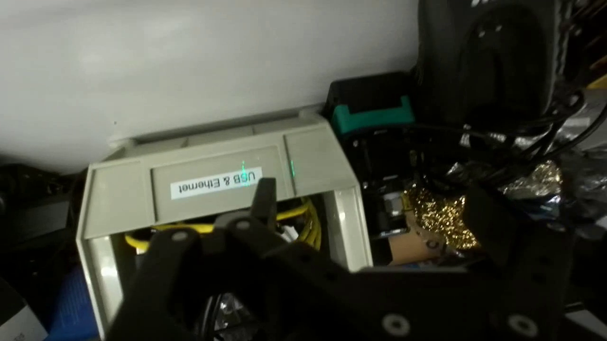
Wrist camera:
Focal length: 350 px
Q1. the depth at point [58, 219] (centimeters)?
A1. 32.0 centimeters

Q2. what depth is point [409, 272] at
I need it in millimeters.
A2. 95 millimeters

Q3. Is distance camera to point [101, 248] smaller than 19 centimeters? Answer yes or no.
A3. no

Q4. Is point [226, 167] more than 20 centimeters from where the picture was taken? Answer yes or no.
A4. yes

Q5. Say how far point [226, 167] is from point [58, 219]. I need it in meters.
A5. 0.179 meters

